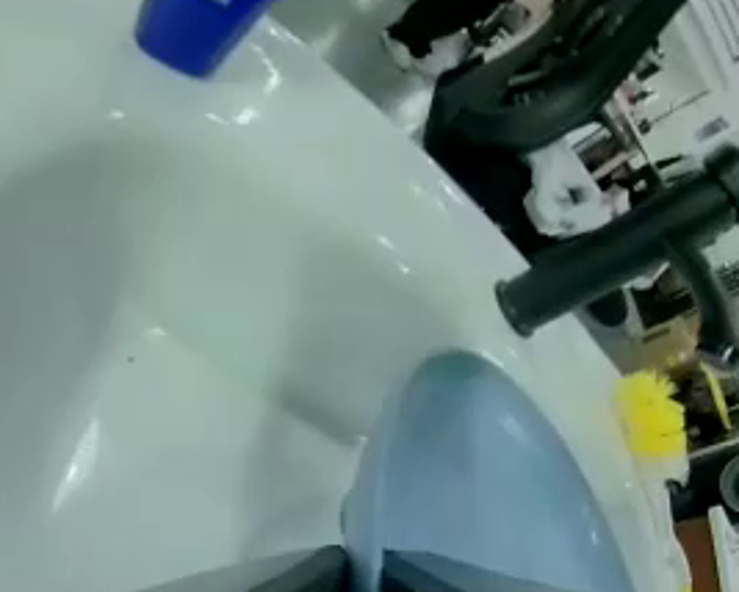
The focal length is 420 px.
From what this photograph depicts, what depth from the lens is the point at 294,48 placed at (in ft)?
0.755

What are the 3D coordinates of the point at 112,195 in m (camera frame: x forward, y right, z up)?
(0.140, -0.095, 0.040)

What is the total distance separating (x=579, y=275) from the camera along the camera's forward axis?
258 mm

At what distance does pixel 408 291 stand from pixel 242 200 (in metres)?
0.104

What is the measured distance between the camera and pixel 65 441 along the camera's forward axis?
15.1cm

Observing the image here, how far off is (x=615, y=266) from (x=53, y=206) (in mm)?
289

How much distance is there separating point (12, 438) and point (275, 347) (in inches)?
5.39

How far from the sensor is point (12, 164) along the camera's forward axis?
0.348 ft

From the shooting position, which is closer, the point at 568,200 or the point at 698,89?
the point at 568,200

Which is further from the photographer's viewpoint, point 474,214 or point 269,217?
point 474,214

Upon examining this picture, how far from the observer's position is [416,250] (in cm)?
24.4

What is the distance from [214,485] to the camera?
0.654 ft

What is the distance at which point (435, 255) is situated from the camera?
255 mm

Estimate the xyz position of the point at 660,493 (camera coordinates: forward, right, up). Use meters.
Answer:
(0.388, 0.333, -0.214)

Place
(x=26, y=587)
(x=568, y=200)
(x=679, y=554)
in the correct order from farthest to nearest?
(x=568, y=200)
(x=679, y=554)
(x=26, y=587)

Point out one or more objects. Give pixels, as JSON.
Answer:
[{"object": "blue plate", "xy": [494, 477]}]

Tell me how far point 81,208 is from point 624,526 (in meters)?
0.454

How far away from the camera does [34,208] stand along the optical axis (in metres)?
0.112
